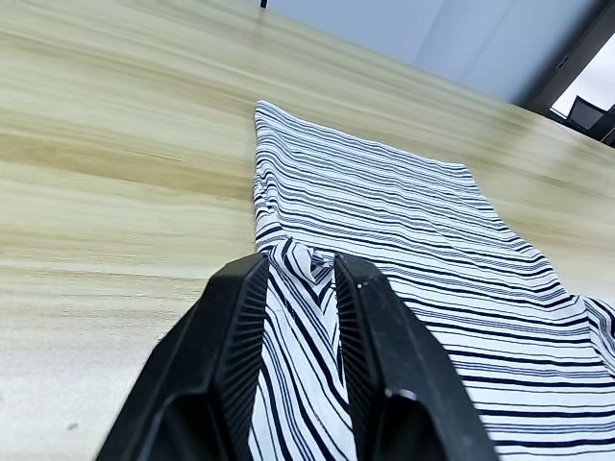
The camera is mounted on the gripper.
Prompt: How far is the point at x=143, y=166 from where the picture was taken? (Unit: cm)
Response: Roughly 21 centimeters from the viewpoint.

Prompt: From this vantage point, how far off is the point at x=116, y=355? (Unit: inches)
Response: Maybe 5 inches.

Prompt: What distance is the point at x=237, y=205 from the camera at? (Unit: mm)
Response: It's 220 millimeters away.

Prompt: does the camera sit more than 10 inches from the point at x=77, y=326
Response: No

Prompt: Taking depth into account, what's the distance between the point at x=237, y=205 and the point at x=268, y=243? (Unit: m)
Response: About 0.05 meters apart.

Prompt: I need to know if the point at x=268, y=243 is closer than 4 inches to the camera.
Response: No

